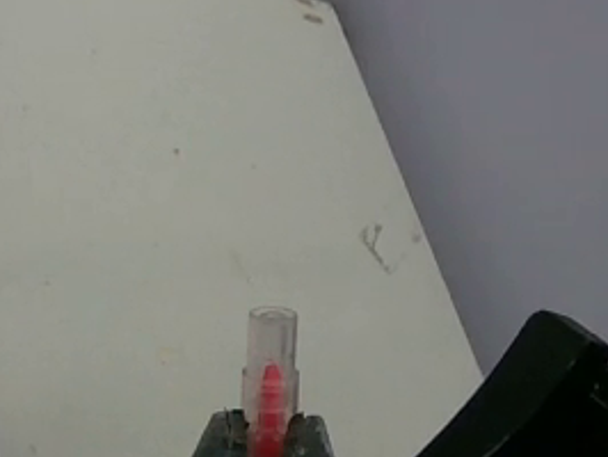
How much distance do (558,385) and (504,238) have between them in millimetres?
653

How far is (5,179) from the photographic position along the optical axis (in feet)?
1.616

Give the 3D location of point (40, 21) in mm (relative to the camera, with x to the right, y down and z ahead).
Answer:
(-165, -129, 571)

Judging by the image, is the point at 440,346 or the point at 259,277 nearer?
the point at 259,277

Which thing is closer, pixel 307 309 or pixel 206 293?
pixel 206 293

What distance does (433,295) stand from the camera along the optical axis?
782mm

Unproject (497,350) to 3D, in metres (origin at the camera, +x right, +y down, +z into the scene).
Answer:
(0.183, 0.116, 0.835)

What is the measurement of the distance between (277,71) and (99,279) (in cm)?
30.7

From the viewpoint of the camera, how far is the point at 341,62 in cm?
84.8

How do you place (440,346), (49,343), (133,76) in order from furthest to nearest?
(440,346) > (133,76) > (49,343)

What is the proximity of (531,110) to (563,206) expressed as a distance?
0.309 ft

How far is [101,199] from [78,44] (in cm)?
11.5

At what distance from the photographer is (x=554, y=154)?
2.646ft

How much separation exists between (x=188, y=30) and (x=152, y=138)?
12.5cm

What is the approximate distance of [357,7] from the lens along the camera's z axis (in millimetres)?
945

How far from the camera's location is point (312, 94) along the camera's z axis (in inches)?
30.69

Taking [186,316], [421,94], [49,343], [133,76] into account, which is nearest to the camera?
[49,343]

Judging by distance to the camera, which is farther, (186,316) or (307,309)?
(307,309)

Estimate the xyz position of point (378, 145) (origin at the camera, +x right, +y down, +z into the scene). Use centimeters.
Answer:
(6.9, -7.6, 83.2)

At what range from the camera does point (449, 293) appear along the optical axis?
2.844 ft

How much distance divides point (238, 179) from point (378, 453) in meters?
0.220

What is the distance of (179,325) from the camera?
1.766 feet

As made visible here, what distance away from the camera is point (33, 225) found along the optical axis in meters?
0.491
